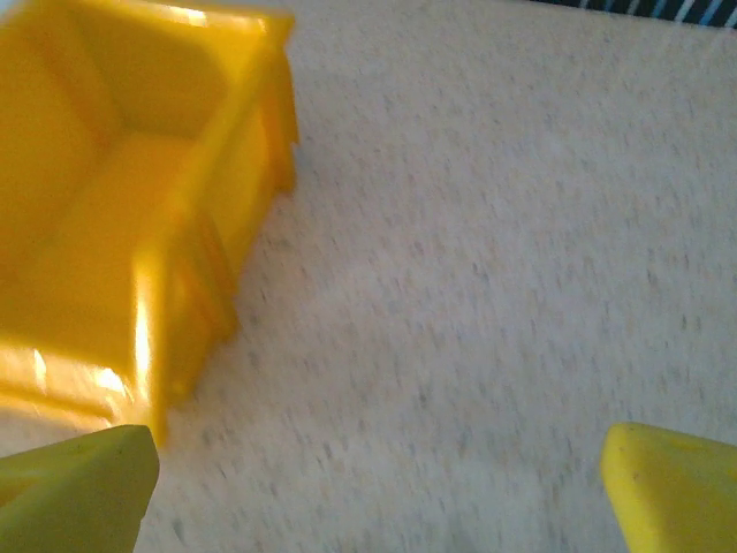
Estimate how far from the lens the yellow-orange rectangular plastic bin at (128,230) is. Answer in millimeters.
225 mm
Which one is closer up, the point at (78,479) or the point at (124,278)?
the point at (78,479)
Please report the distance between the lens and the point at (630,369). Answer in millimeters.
196 mm
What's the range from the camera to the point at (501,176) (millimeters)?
256 mm
